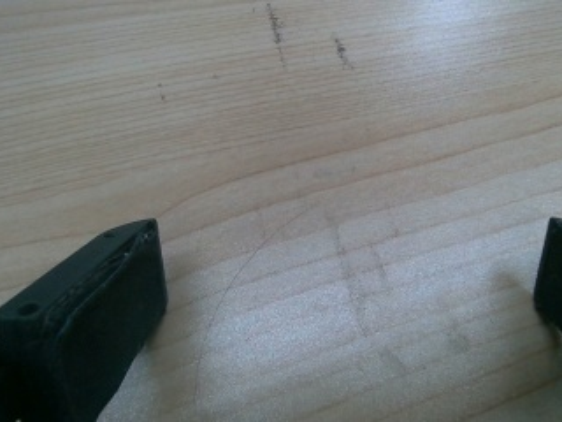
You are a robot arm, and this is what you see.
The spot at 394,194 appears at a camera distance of 10.6 cm.
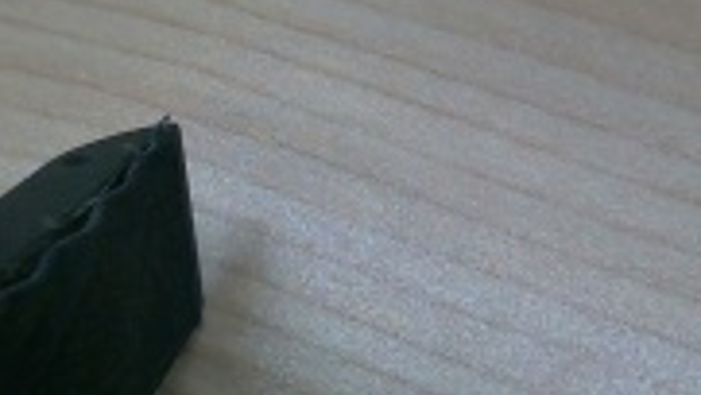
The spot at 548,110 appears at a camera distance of 10.4 cm.
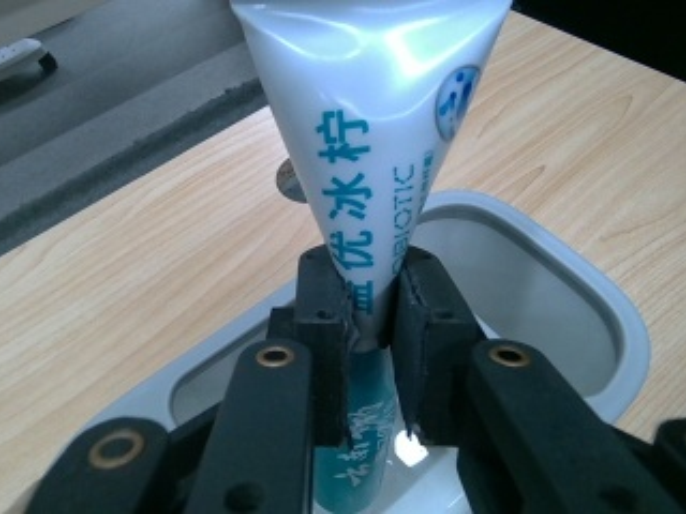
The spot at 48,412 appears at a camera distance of 22.9 cm.
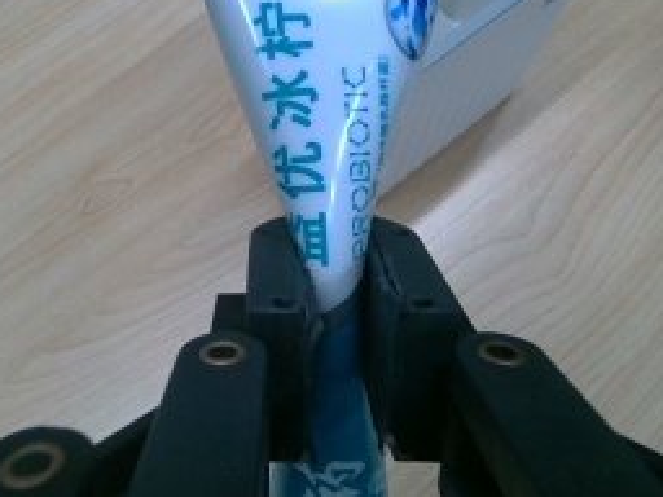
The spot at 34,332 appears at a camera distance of 26.5 cm.
